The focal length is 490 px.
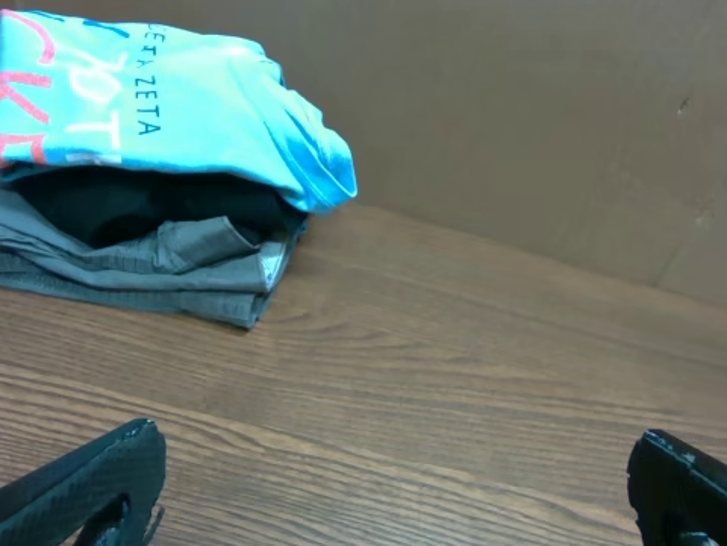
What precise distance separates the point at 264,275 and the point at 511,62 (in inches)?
13.92

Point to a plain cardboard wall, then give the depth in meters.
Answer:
[597, 122], 0.532 meters

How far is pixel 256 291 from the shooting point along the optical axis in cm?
35.8

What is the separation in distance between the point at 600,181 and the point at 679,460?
0.558 metres

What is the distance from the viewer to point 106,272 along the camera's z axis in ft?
1.149

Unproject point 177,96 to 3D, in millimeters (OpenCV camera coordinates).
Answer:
(-131, -126, 360)

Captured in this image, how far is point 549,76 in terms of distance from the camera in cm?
51.4

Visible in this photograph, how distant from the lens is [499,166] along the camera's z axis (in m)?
0.571

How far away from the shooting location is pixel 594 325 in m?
0.501

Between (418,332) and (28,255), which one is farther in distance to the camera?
(418,332)

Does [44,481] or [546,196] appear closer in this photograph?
[44,481]

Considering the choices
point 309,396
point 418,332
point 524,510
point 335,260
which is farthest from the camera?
point 335,260

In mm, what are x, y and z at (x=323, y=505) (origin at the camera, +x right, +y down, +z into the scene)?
(-21, 124, 264)

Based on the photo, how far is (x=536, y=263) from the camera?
1.962 ft

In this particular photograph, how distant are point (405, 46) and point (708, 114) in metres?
0.343

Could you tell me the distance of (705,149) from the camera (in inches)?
20.96

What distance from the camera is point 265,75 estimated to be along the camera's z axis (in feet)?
1.302

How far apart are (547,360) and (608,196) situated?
260 millimetres
